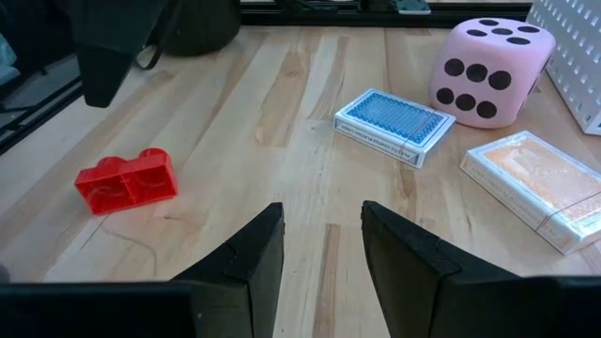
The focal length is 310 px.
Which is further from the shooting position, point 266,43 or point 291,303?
point 266,43

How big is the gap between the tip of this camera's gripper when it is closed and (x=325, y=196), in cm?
13.0

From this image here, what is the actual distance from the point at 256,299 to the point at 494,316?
0.044m

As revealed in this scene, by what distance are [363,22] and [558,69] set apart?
0.279 meters

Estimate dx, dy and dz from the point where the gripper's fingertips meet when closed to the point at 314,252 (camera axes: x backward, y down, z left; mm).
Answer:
(-94, 38, 0)

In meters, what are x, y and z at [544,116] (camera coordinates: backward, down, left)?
(-0.301, -0.050, -0.244)

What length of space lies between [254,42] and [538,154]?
15.71 inches

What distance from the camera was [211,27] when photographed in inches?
16.49

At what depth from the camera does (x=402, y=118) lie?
0.278 m

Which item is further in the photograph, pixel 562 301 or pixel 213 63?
pixel 213 63

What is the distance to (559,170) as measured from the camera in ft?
0.728

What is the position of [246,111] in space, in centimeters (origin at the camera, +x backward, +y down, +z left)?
(-33.3, -6.1, 5.6)

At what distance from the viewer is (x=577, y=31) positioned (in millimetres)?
319

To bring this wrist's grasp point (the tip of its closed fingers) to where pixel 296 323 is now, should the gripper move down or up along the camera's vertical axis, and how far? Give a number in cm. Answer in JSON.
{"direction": "down", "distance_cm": 6.9}

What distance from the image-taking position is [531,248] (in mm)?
198

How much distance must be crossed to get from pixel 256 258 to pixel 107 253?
0.189 m

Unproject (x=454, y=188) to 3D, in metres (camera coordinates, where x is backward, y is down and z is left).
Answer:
(-0.239, 0.016, -0.122)

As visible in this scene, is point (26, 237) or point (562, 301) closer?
point (562, 301)

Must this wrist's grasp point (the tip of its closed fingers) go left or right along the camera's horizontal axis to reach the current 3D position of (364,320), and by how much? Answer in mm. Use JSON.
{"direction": "right", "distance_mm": 26}

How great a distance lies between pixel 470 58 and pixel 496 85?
0.104ft

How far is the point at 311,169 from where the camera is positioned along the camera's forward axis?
0.262m

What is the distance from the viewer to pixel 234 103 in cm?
34.6

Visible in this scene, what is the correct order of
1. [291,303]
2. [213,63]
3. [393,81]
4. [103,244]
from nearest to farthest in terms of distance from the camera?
[291,303] → [103,244] → [393,81] → [213,63]

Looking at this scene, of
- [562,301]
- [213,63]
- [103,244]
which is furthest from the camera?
[213,63]

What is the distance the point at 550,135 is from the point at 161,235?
1.135ft

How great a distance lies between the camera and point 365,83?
1.207ft

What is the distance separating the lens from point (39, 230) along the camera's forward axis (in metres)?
0.224
